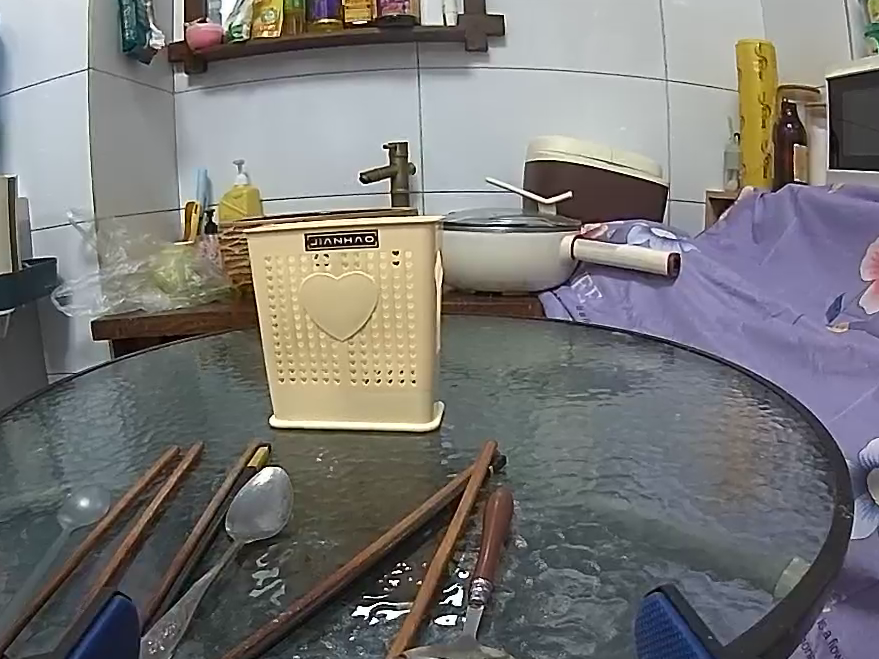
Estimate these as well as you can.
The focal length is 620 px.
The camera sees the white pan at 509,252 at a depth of 95.0 centimetres.
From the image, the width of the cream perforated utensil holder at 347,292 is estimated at 13.4 centimetres.
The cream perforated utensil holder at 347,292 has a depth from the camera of 43.2 centimetres.
